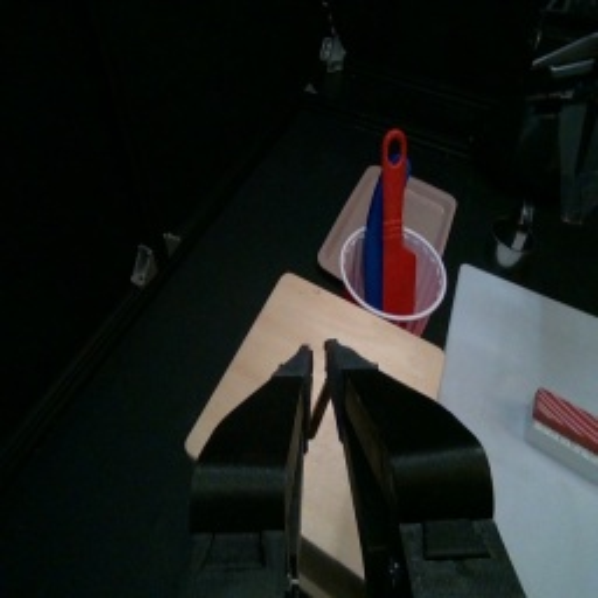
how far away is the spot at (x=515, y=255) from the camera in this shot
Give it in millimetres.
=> 471 mm.
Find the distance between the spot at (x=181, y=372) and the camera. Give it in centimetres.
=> Estimated at 42.6 cm.
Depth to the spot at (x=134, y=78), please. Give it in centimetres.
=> About 39.1 cm from the camera.
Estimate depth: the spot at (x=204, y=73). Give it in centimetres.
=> Roughly 48.4 cm from the viewpoint.
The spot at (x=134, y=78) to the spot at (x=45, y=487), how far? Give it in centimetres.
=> About 32.9 cm apart.
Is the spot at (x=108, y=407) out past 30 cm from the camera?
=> Yes
